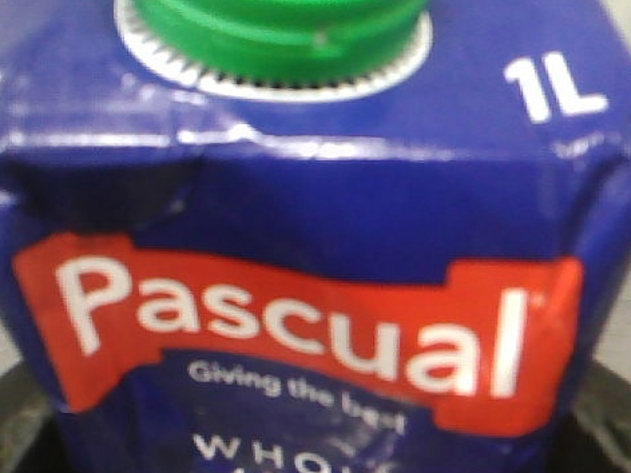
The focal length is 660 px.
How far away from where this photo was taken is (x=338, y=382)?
0.224 feet

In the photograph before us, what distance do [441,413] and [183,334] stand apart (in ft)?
0.089

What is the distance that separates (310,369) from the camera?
6.8cm

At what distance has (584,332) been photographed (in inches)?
2.47

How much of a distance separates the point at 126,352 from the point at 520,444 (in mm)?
41

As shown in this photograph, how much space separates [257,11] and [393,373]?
0.037 m

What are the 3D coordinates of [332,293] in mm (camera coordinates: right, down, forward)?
(2, 5, 60)

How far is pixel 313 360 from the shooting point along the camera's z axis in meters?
0.067

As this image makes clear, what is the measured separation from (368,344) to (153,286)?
2.1 cm

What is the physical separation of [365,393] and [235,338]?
14 mm

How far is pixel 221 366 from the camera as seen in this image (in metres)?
0.069

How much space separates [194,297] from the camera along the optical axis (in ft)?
0.205

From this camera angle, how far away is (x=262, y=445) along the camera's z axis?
7.7 cm

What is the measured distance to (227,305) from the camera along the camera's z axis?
0.063 m

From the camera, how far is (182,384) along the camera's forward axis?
0.071 metres

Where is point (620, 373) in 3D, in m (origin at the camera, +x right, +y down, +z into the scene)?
(0.151, 0.067, 0.339)

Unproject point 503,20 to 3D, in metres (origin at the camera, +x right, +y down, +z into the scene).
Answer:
(0.018, -0.020, 0.062)

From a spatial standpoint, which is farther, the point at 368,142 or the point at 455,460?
the point at 455,460

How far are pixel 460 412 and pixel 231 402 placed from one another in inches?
0.94
